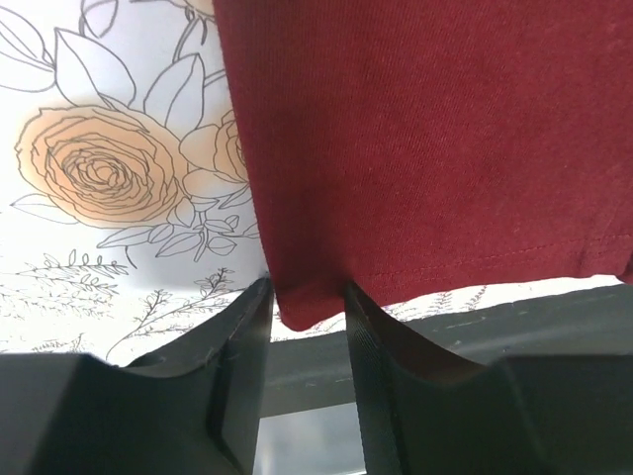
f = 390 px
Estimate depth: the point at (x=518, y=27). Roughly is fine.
8 cm.
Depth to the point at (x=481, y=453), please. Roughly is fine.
4 cm.
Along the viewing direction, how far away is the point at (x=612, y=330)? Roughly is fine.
25 cm.
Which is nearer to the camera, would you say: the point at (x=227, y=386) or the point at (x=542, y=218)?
The point at (x=227, y=386).
